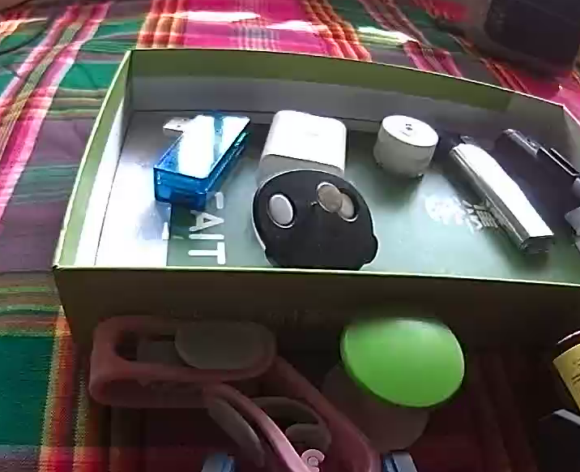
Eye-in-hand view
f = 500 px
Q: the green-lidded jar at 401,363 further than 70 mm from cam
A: yes
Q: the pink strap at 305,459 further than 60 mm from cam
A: yes
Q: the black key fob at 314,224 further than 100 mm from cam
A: yes
